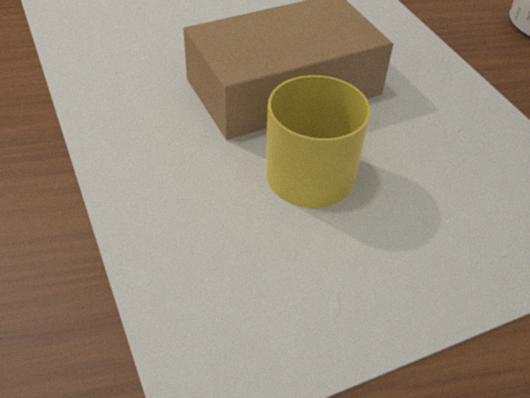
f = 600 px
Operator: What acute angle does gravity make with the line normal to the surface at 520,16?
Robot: 90 degrees
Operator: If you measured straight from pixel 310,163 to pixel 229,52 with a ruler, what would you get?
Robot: 9.8 cm
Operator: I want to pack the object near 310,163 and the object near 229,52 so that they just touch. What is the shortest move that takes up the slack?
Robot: 2.0 cm
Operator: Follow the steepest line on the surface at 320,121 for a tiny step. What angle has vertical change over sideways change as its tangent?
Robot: 89 degrees
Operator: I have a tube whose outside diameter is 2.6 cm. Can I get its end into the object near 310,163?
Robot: Yes
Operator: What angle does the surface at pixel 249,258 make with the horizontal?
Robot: 0 degrees
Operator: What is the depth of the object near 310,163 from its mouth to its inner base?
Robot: 4.4 cm
